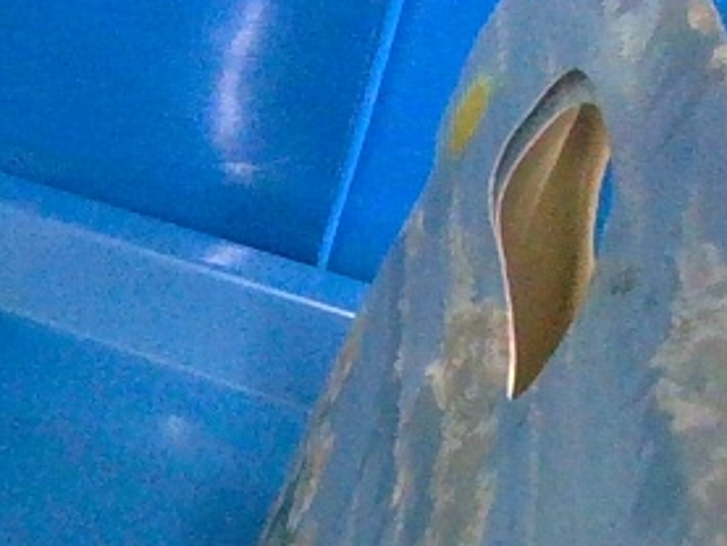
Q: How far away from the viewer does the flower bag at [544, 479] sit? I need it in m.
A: 0.088 m.
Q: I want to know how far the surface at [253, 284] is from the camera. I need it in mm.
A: 269 mm.
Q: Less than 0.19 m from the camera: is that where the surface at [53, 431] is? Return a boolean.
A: False
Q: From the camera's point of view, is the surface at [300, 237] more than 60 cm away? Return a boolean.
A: False
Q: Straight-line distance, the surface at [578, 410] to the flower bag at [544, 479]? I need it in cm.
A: 0.6 cm.
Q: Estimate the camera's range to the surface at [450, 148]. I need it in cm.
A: 15.7 cm.
